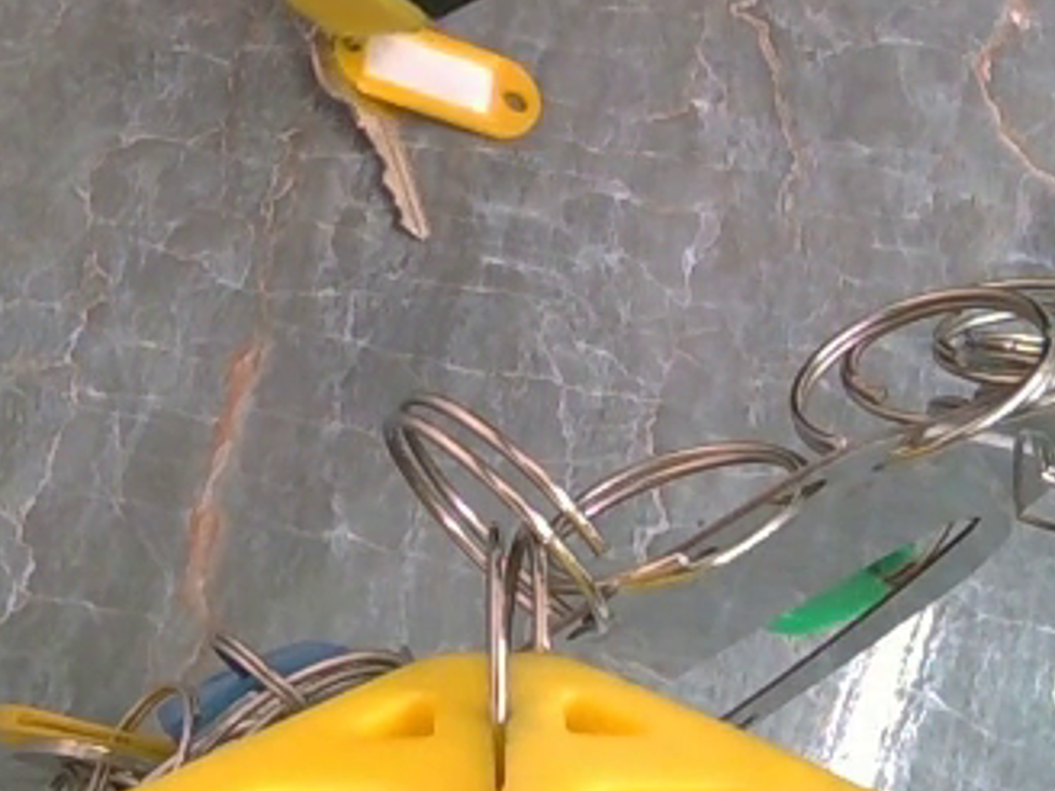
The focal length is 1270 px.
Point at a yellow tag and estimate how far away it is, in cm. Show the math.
Location: (429, 72)
Endpoints: (336, 43), (538, 108)
Size in the image = sqrt((538 - 336)**2 + (108 - 43)**2) = 212 px
Real size ~ 4.8 cm
Distance = focal length * real size / size in the image = 1270 * 4.8 / 212 = 28.8 cm
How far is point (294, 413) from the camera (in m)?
0.244
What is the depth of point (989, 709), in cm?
24.4
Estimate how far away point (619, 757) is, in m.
0.074
